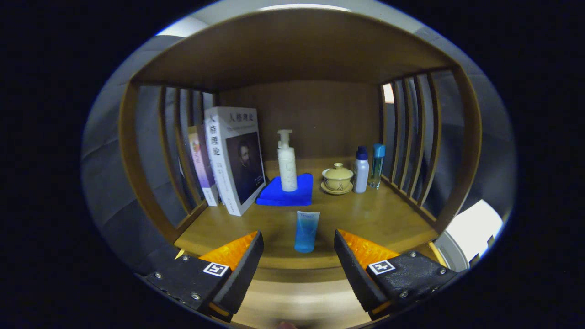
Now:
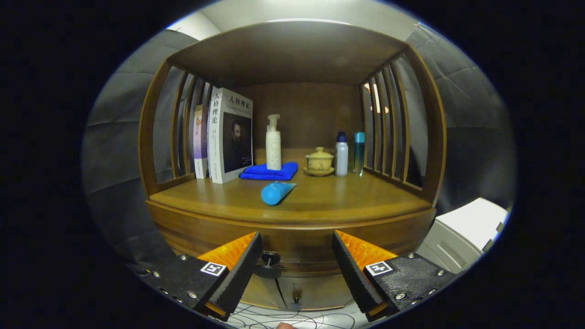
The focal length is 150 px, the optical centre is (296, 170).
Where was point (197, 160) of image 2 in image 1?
[206, 189]
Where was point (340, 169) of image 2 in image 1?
[360, 188]
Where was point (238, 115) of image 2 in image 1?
[242, 135]
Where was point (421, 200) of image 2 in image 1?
[432, 230]
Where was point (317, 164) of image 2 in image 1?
[337, 185]
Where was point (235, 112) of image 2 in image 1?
[239, 133]
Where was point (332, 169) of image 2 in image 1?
[351, 186]
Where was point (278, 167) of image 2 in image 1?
[294, 187]
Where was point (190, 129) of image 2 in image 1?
[188, 155]
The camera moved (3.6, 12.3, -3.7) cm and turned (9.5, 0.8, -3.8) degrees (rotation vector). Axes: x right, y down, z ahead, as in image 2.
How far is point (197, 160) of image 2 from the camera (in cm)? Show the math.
In image 1: (206, 189)
Lens distortion: too large to triangulate
Depth by eye ≈ 34.5 cm
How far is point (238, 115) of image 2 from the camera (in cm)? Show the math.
In image 1: (242, 135)
Lens distortion: too large to triangulate
Depth by eye ≈ 35.8 cm
